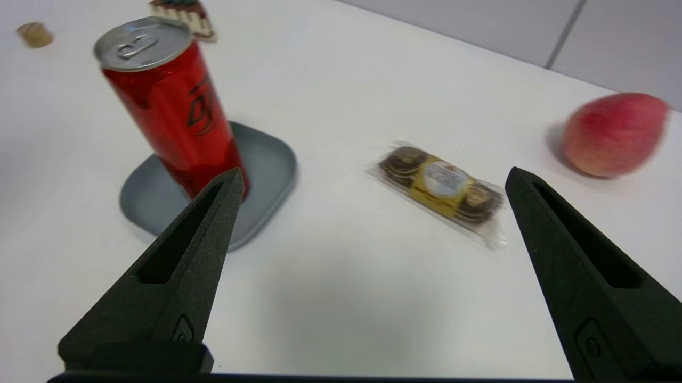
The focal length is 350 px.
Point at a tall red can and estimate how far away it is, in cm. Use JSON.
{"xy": [169, 107], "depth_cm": 20.4}
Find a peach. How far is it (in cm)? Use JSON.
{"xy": [613, 133], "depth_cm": 29.1}
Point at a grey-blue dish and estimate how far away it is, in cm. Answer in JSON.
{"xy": [266, 165], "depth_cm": 33.7}
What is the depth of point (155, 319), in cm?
6.4
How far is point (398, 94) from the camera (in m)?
0.417
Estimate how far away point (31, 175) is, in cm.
33.4
